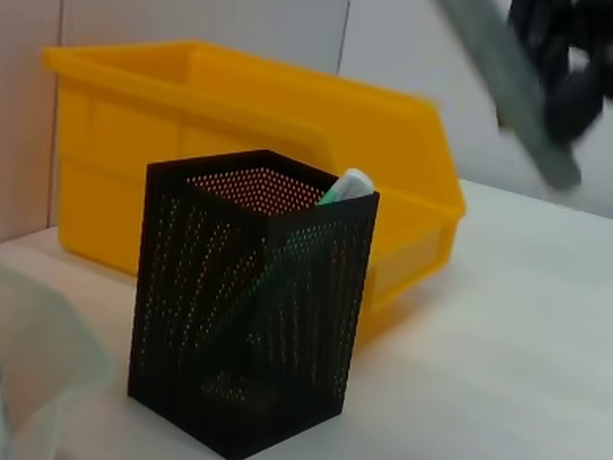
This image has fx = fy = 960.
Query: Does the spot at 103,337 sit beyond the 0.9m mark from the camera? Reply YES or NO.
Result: NO
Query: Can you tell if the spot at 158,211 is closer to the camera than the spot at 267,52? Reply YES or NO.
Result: YES
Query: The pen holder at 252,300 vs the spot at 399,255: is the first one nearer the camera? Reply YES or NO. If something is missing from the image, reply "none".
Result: YES
